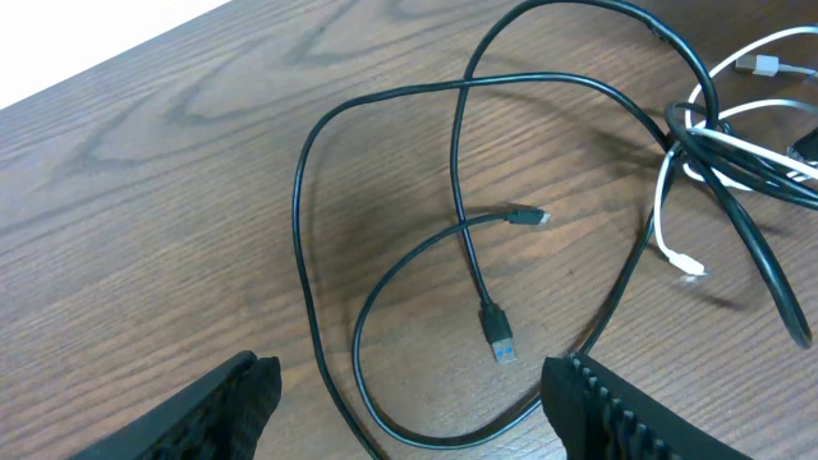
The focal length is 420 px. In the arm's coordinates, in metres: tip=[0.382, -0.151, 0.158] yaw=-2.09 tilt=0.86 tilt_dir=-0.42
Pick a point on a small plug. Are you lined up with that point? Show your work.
Small plug: pixel (492, 314)
Where the gripper would land if it went straight down: (438, 392)
Error right in the image ≈ 0.034 m
Error up in the image ≈ 0.045 m
Image right, in the arm's axes = (cos(yaw), sin(yaw)) = (cos(-2.09), sin(-2.09)) = (-0.496, -0.868)
Image up, in the arm's axes = (-sin(yaw), cos(yaw)) = (0.868, -0.496)
Move = error right · image right + error up · image up = 0.034 · (-0.496, -0.868) + 0.045 · (0.868, -0.496) = (0.022, -0.052) m
Goal = tip + move = (0.382, -0.151) + (0.022, -0.052) = (0.404, -0.203) m
Distance to move = √(0.022² + (-0.052)²) = 0.056 m
Lined up (within 0.02 m)? 0.056 ≥ 0.02, so no
